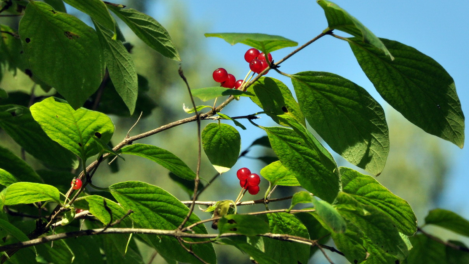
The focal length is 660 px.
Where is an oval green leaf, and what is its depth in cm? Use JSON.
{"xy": [414, 88], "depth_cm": 39.1}
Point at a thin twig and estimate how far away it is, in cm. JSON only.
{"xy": [199, 153], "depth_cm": 35.3}
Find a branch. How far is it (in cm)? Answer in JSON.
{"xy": [109, 229], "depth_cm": 36.6}
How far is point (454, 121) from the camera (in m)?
0.39
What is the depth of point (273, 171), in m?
0.42
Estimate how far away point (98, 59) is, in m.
0.41
